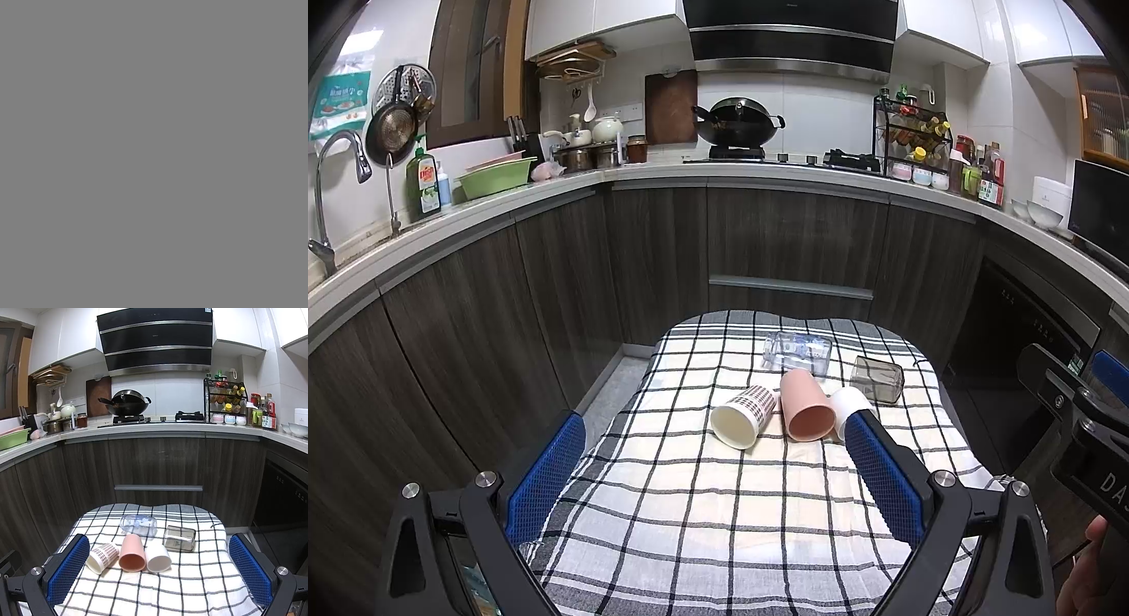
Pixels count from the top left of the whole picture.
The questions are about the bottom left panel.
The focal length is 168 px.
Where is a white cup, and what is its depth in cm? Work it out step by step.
Location: (157, 558)
Edge pixels: (145, 557), (169, 555)
Span in pixels = sqrt((169 - 145)^2 + (557 - 555)^2) = 24 px
Real span: about 6.2 cm
Distance = focal length * real span / span in pixels = 168 * 6.2 / 24 = 43.4 cm
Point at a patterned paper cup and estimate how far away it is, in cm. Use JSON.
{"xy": [102, 557], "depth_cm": 41.2}
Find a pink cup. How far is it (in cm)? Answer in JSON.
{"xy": [131, 557], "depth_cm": 44.5}
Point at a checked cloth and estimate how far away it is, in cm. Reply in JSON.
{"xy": [157, 599], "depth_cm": 34.3}
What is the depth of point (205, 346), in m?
0.935
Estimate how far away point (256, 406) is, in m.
1.045
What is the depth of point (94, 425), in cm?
149.2
